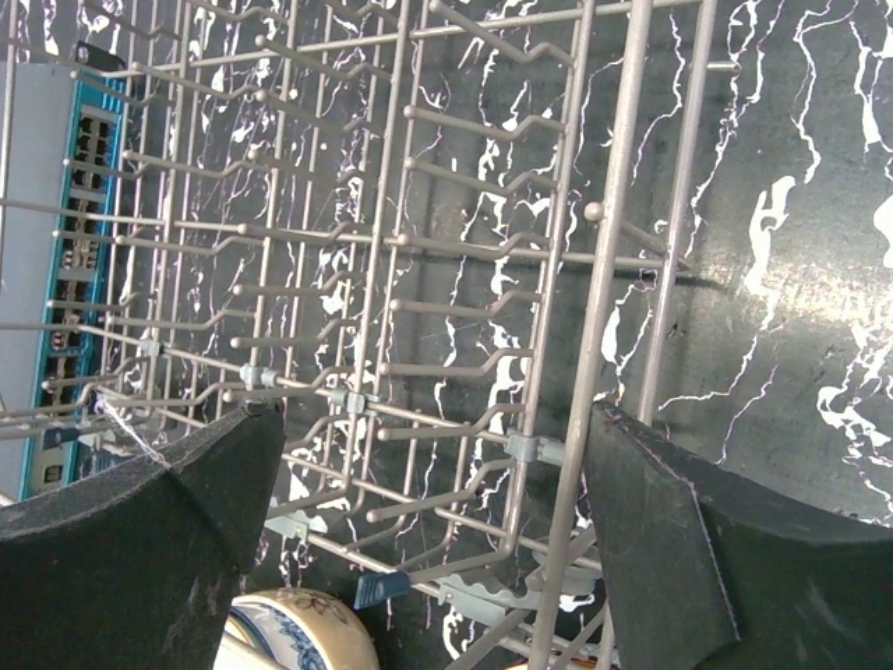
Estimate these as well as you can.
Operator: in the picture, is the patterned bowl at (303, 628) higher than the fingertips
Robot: No.
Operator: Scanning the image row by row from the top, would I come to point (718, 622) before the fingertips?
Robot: No.
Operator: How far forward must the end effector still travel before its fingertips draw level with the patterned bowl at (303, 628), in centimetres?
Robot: Roughly 0.7cm.
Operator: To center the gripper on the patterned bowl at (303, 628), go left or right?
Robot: The answer is left.
